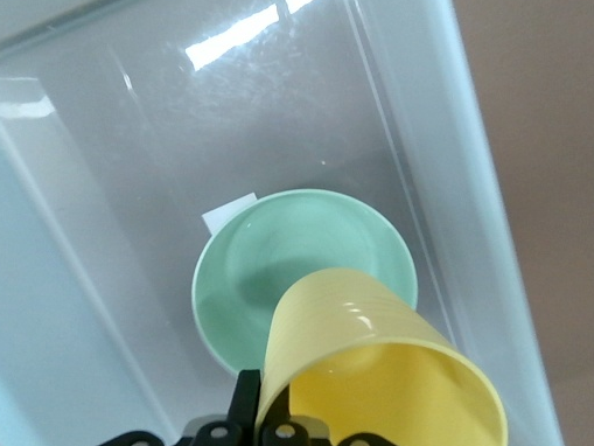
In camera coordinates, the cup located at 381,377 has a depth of 202 millimetres.
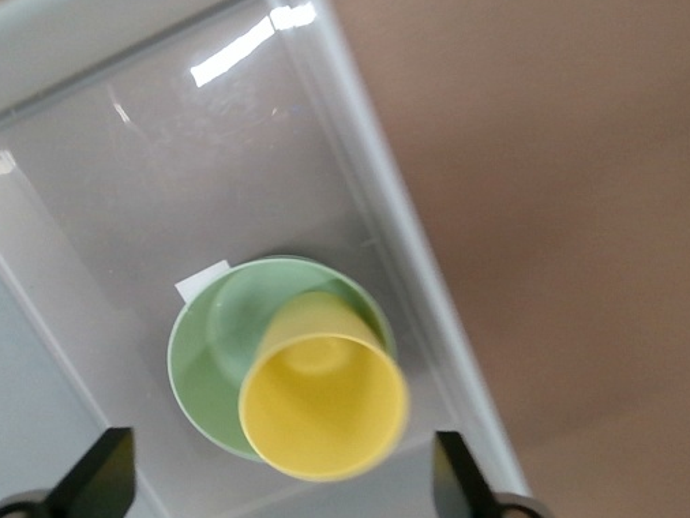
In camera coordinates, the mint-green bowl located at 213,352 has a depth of 327 millimetres.
